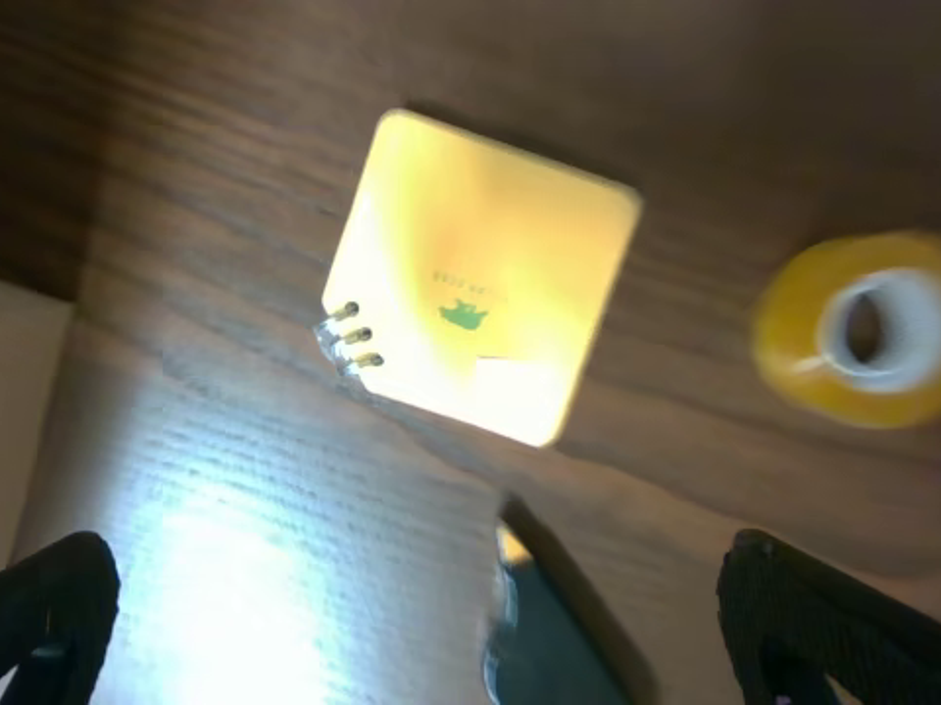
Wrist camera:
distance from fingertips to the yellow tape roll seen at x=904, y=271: 16.9 centimeters
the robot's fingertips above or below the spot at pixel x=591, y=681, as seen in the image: above
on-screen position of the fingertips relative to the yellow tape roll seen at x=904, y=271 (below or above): below
